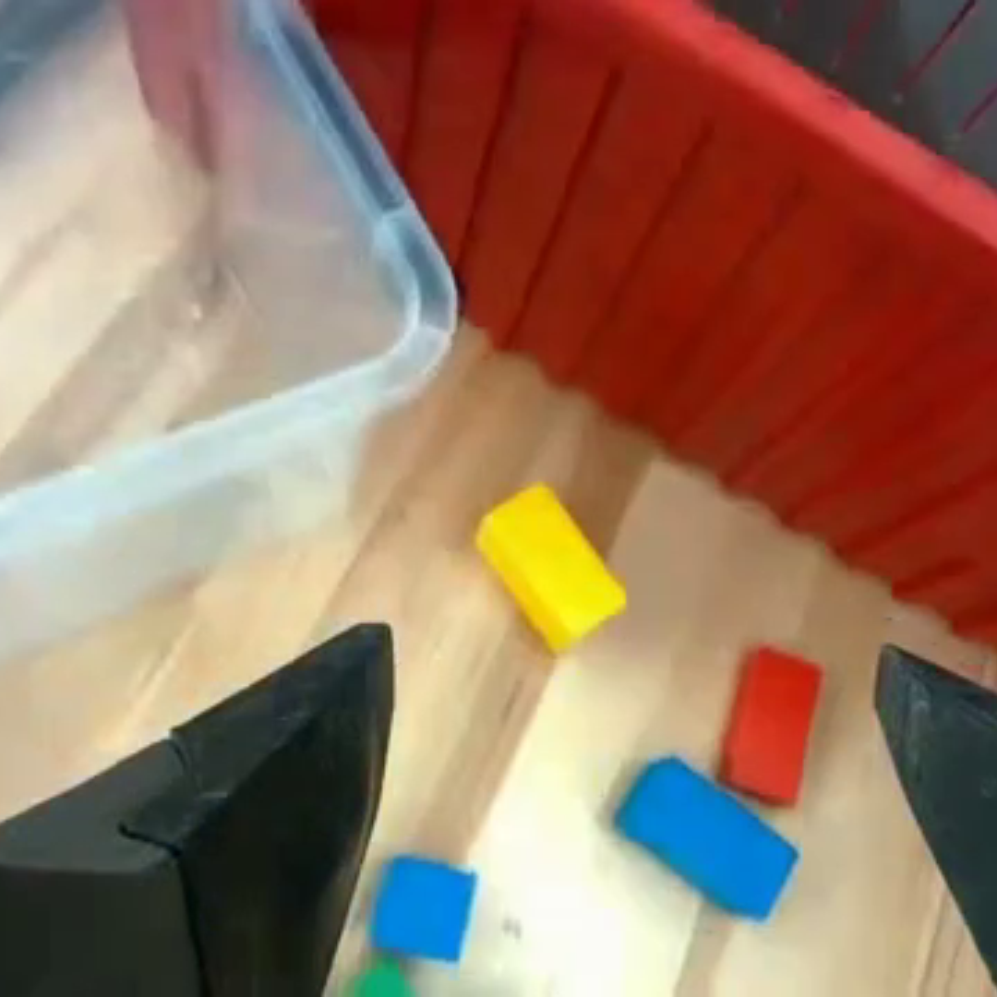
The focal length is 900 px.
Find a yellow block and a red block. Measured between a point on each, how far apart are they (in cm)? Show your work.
Yellow block: at (549, 563), depth ≈ 35.4 cm
Red block: at (771, 724), depth ≈ 36.8 cm
Offset in the image plane ≈ 11.3 cm
Depth offset = 36.8 - 35.4 = 1.4 cm
Total distance = sqrt(offset in the image plane^2 + depth offset^2) = sqrt(11.3^2 + 1.4^2) = 11.4 cm
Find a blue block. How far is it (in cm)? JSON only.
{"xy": [707, 834], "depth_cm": 33.4}
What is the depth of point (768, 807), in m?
0.37
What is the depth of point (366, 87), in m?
0.31
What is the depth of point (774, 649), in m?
0.38
